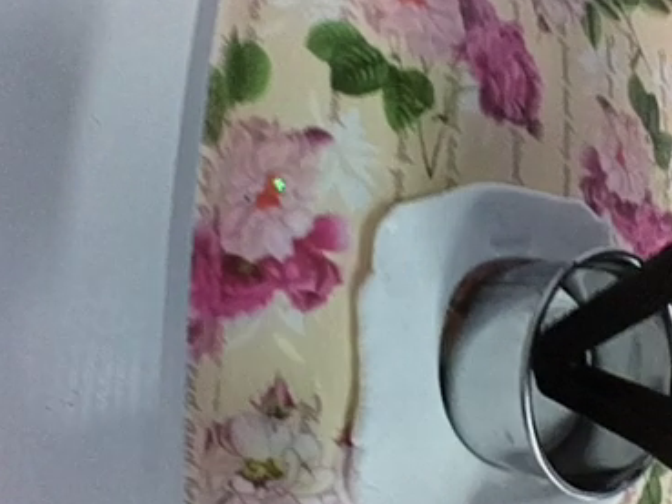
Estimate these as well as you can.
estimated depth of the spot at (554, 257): 6.5 inches
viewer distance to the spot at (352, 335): 5.7 inches
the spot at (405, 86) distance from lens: 6.1 inches
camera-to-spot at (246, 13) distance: 5.4 inches
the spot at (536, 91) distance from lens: 6.9 inches
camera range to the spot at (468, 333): 5.8 inches
